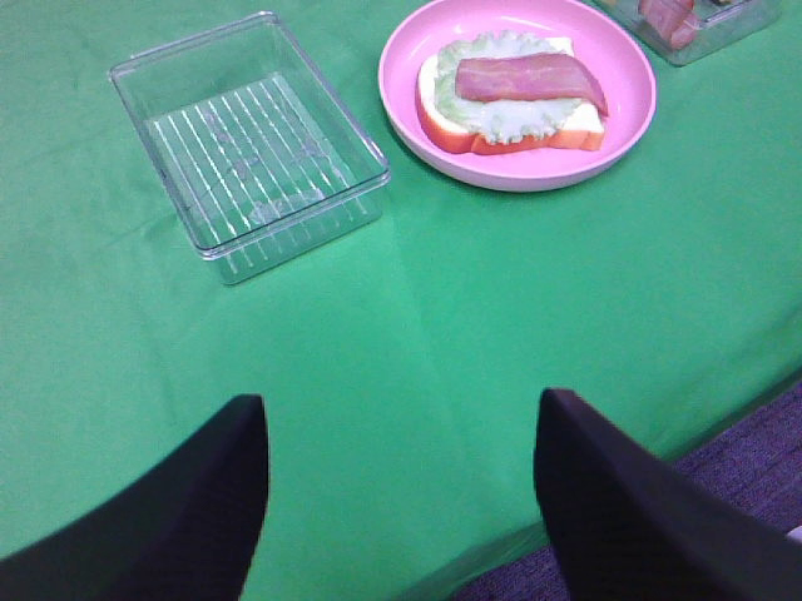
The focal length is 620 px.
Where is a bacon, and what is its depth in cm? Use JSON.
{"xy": [541, 75], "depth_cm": 46.9}
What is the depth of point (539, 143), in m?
0.466
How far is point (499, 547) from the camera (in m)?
0.348
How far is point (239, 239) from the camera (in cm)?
37.4
